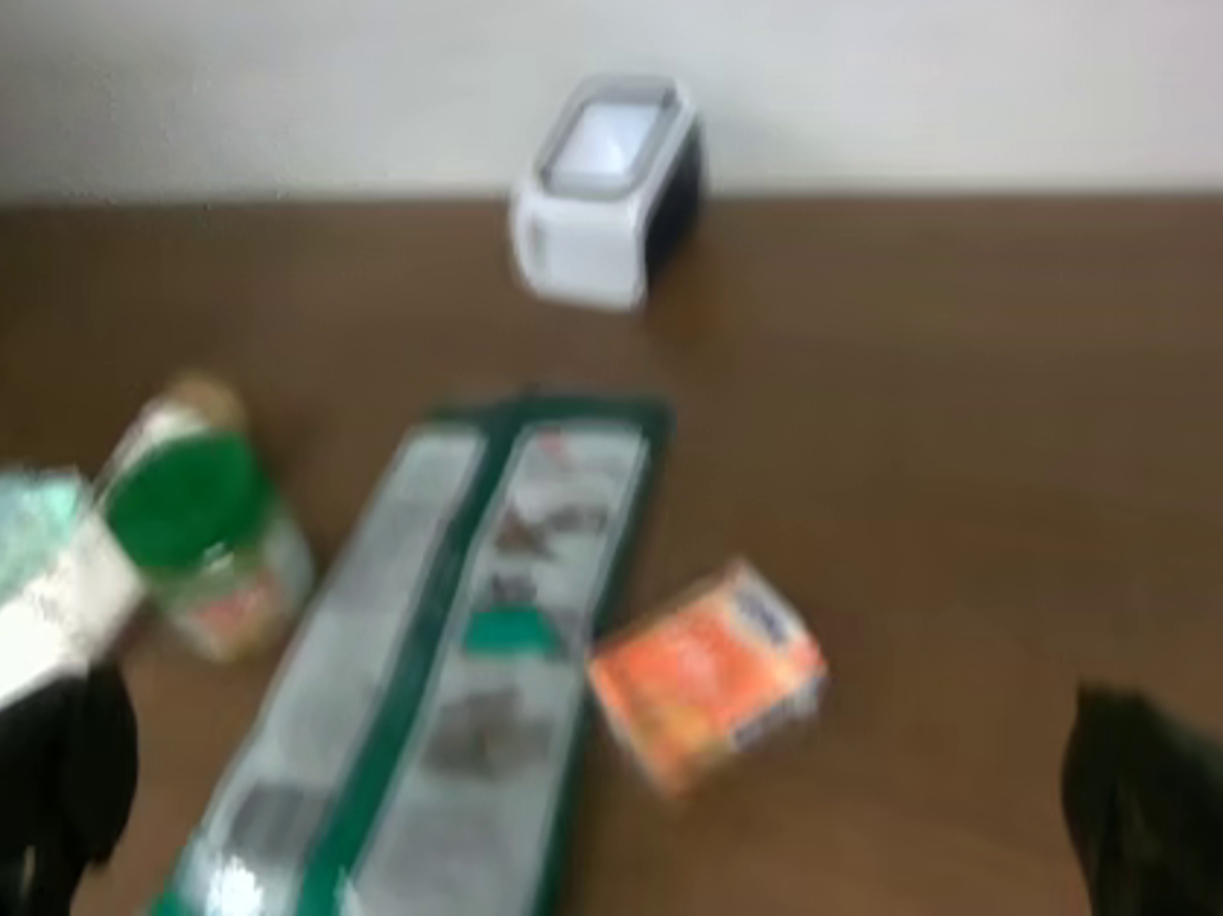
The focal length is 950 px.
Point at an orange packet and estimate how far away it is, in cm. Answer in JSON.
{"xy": [710, 672], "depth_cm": 33.5}
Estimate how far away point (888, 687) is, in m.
0.348
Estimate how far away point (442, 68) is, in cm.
67.5
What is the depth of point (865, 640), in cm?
36.5
